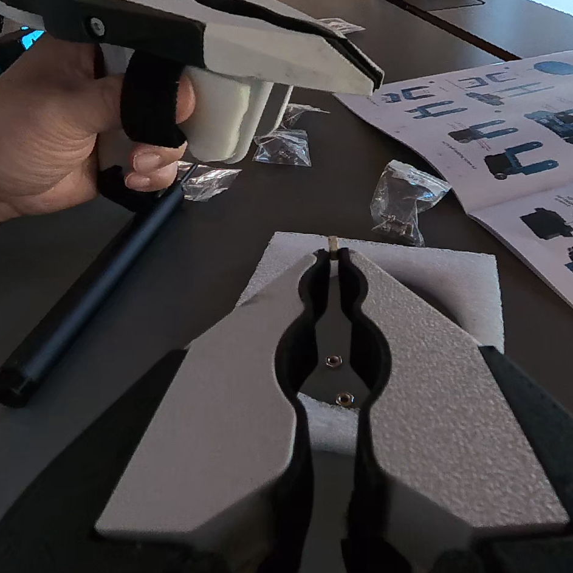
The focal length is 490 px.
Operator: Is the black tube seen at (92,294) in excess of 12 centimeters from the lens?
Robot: yes
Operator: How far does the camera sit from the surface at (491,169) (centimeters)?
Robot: 30.6 centimeters
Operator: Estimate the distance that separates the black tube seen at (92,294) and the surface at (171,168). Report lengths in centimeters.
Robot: 7.6 centimeters
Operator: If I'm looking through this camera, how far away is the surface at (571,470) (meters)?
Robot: 0.067 meters
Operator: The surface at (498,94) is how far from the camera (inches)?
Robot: 15.9 inches
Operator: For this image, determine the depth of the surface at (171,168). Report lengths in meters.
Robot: 0.264 meters
